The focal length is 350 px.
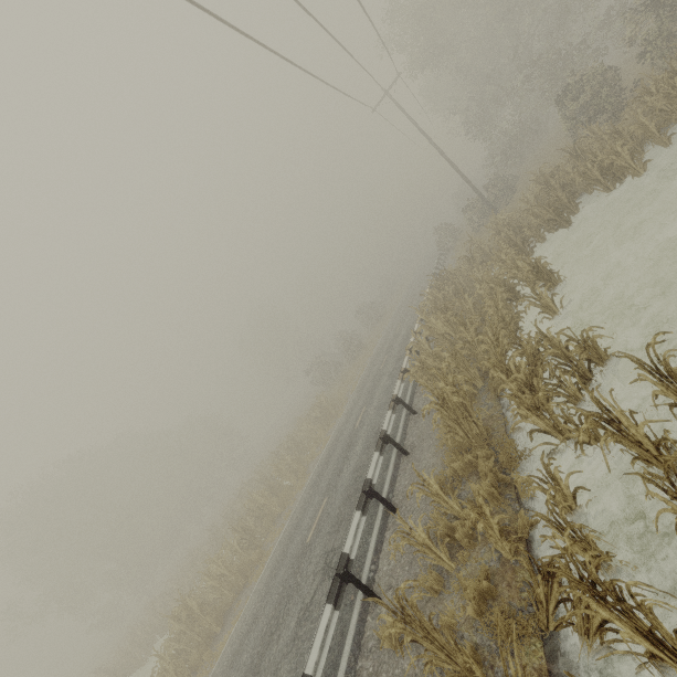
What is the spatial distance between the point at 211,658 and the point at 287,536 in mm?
4118

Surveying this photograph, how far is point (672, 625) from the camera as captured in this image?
3826mm

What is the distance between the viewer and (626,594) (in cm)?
431

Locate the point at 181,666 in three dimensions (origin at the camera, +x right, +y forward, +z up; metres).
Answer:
(-5.33, 11.99, -11.11)

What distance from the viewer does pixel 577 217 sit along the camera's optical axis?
44.0 ft

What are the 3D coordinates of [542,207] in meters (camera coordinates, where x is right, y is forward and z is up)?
(7.49, 13.07, 4.82)

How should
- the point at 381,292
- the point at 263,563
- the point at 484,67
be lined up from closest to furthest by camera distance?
the point at 263,563, the point at 484,67, the point at 381,292

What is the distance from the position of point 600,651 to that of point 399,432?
7.87 metres

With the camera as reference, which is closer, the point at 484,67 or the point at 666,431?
the point at 666,431

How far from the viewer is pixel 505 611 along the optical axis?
4.34 meters

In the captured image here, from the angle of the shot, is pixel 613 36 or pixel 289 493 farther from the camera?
pixel 613 36

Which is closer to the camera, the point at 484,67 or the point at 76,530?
the point at 484,67

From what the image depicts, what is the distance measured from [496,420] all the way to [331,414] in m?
17.8

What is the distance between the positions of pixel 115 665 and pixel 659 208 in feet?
112

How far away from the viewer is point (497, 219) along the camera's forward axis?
16.2 m

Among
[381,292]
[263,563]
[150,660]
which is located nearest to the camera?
[263,563]

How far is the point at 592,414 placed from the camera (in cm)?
425
